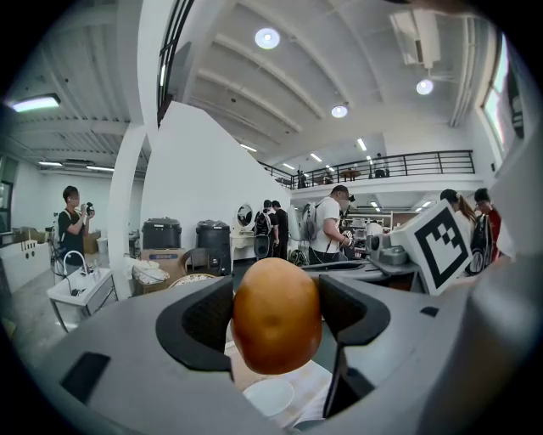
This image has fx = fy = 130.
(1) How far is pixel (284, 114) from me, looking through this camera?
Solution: About 5.2 meters.
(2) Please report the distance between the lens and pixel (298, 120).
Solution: 5.5 meters or so.
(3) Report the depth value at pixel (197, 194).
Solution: Roughly 2.4 meters from the viewpoint.
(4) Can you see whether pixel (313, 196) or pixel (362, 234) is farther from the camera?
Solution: Pixel (313, 196) is deeper.
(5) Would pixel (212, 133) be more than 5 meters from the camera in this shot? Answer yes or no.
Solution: No
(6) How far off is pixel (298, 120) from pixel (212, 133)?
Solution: The distance is about 4.9 meters.
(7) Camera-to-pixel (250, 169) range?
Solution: Maybe 3.3 meters.
